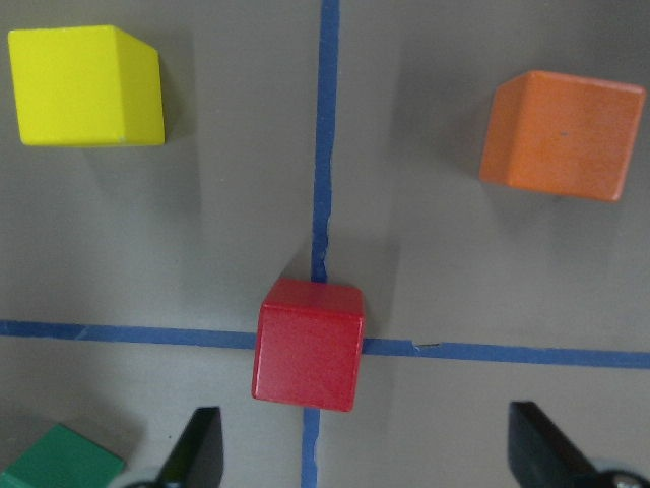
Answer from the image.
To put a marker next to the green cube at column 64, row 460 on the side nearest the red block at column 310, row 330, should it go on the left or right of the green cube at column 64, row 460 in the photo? Right.
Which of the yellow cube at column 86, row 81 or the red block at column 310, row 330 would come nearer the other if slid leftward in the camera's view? The red block.
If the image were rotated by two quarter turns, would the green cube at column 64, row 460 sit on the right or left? Right.
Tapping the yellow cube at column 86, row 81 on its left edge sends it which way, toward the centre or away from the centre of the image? Toward the centre.
